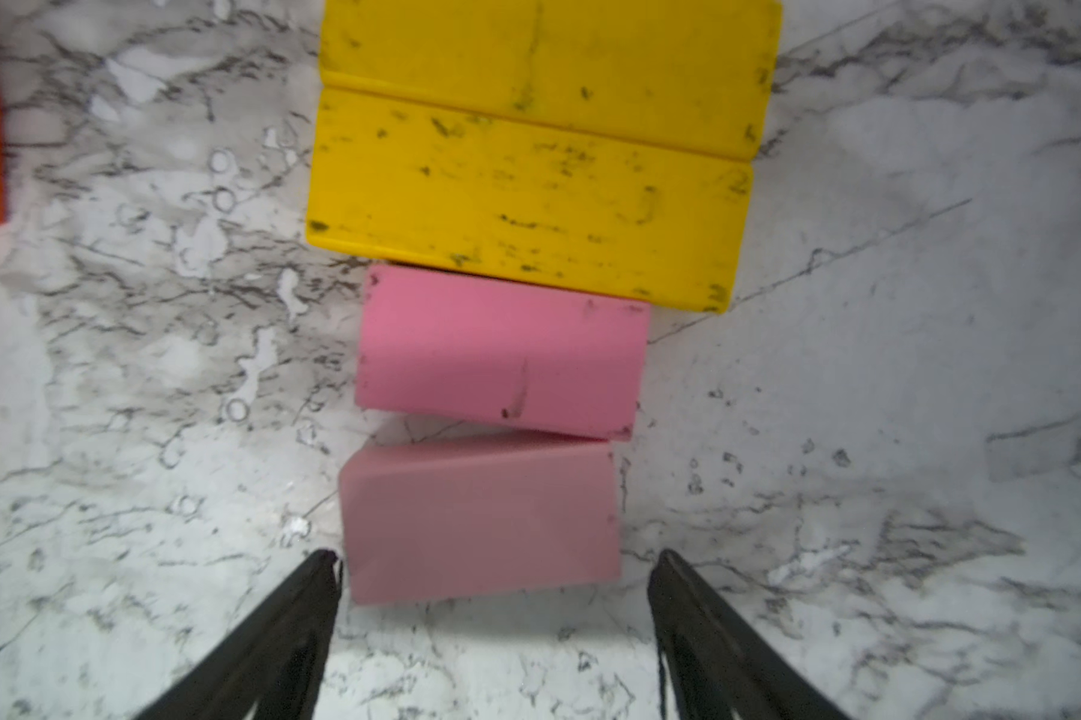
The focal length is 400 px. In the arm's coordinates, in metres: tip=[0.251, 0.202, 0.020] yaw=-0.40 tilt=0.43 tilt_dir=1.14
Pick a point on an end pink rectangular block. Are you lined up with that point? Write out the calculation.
End pink rectangular block: at (479, 517)
Where the gripper would land: (499, 560)
Error right in the image ≈ -0.005 m
Error up in the image ≈ 0.020 m
Image right, in the arm's axes = (cos(yaw), sin(yaw)) = (cos(-0.40), sin(-0.40)) = (0.921, -0.389)
Image up, in the arm's axes = (-sin(yaw), cos(yaw)) = (0.389, 0.921)
Move = error right × image right + error up × image up = -0.005 × (0.921, -0.389) + 0.020 × (0.389, 0.921) = (0.003, 0.020) m
New position = tip + move = (0.251, 0.202) + (0.003, 0.020) = (0.254, 0.222) m
Distance to move = √(0.003² + 0.020²) = 0.02022 m
Lined up (within 0.02 m)? 0.02022 ≥ 0.02, so no
